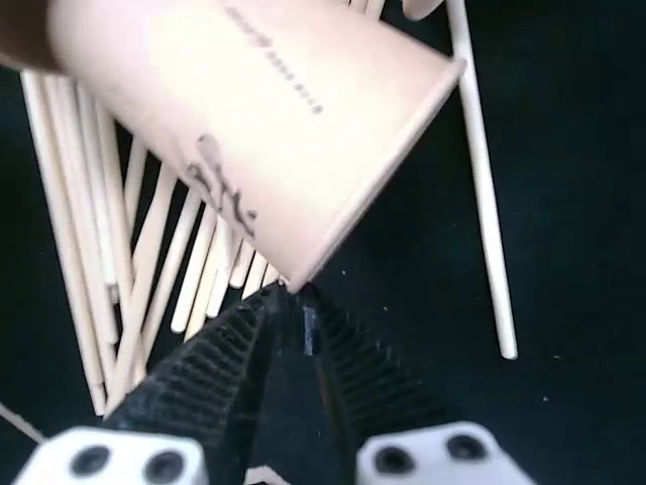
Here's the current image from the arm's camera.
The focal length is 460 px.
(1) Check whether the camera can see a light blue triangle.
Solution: No.
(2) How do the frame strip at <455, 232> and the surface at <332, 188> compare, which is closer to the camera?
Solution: The camera can't see the frame strip from here.
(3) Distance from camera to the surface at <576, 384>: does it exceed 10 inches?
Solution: No.
